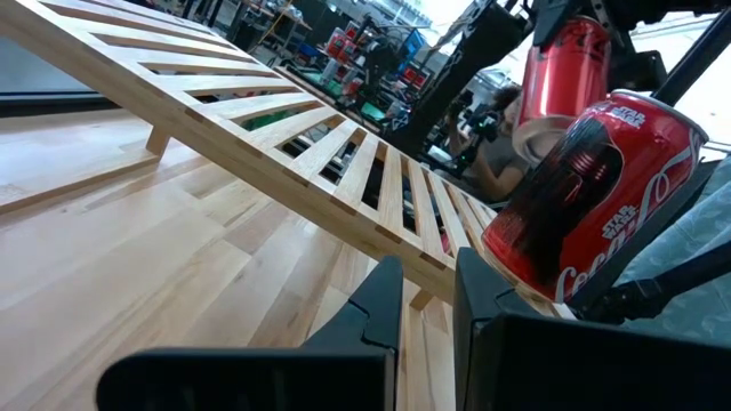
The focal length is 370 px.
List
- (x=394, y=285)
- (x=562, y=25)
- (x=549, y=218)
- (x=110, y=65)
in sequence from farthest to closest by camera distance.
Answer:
1. (x=562, y=25)
2. (x=549, y=218)
3. (x=110, y=65)
4. (x=394, y=285)

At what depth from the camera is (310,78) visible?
72.67 inches

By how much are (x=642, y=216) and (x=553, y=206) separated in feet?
0.147

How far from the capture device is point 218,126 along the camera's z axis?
0.181 meters

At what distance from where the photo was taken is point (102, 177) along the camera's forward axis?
1.215ft

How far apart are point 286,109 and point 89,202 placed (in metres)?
0.205

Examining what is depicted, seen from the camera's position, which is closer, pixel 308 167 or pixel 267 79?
pixel 308 167

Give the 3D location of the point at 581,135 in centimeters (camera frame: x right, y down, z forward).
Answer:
(12.1, -4.2, 20.8)

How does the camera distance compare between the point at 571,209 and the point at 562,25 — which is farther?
the point at 562,25

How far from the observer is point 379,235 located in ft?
0.623

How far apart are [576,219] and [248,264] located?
304 millimetres

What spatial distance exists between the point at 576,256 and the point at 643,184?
50 millimetres

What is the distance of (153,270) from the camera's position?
30.9cm

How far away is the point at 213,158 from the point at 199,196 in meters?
0.282

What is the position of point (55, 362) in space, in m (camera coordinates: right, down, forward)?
(-0.181, 0.089, 0.212)

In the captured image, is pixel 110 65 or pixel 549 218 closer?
pixel 110 65

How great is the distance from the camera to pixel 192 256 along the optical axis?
13.71 inches

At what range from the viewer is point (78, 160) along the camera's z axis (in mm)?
372

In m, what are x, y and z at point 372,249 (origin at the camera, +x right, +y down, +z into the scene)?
(0.003, 0.021, 0.193)

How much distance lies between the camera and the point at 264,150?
187 millimetres

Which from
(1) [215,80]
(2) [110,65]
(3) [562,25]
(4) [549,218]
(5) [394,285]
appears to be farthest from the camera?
(3) [562,25]

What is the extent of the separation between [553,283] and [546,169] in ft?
0.220

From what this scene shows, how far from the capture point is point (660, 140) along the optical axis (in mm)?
186
